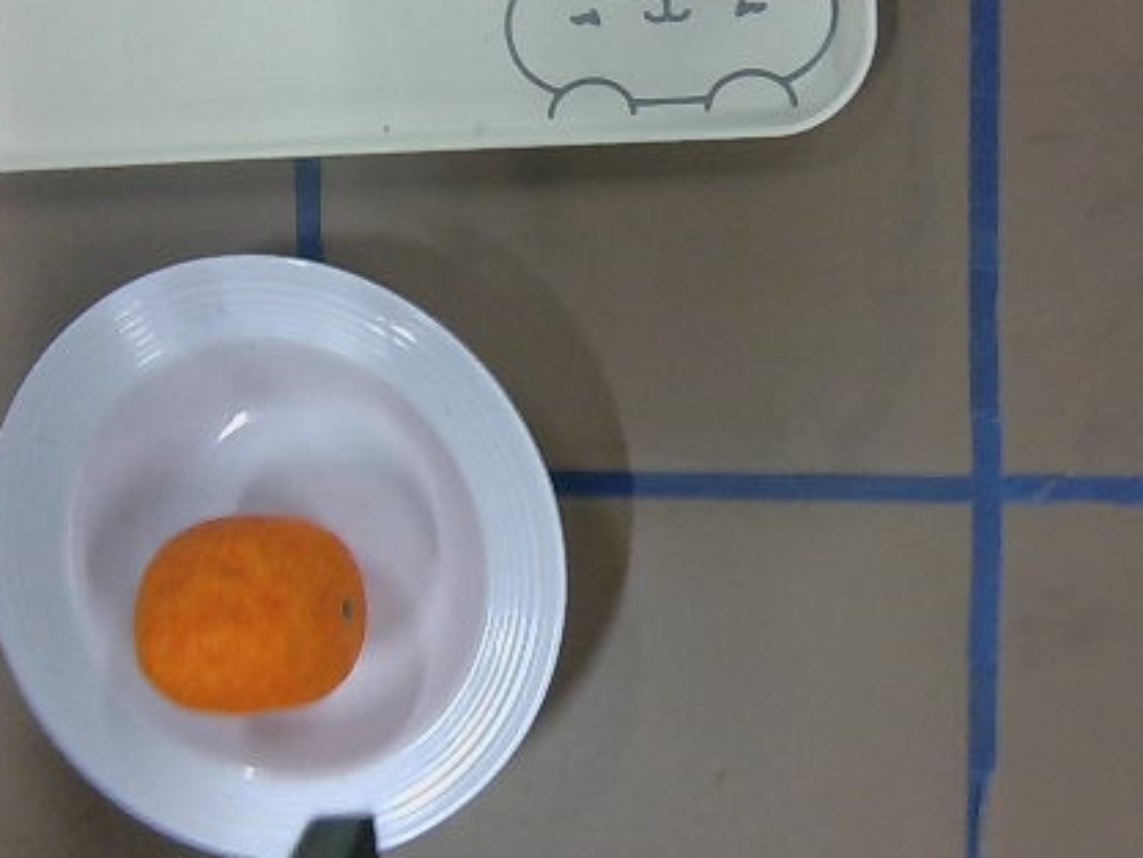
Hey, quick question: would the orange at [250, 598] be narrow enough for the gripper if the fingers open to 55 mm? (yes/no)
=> No
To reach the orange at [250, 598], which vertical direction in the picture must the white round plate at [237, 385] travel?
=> down
